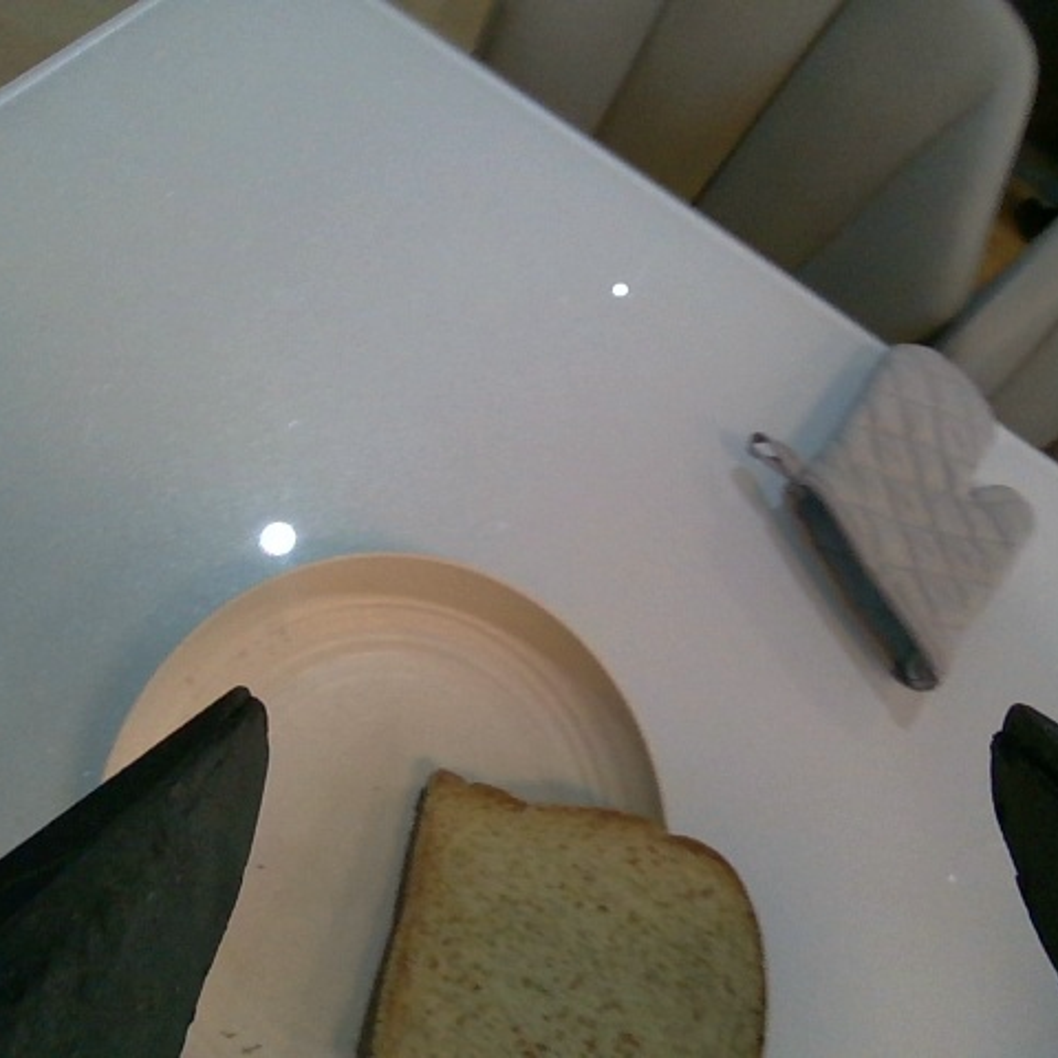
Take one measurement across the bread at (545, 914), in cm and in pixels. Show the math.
Physical span ≈ 13.2 cm
Endpoints: (400, 914), (752, 914)
Span in pixels = 752 - 400 = 352 px
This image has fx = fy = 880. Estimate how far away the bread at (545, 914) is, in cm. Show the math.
Distance = focal length × physical span / span in pixels = 880 × 13.2 / 352 = 33.0 cm
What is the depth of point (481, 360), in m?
0.491
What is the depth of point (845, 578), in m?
0.507
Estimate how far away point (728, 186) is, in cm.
81.8
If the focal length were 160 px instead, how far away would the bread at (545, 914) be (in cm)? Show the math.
Distance = focal length × physical span / span in pixels = 160 × 13.2 / 352 = 6.0 cm
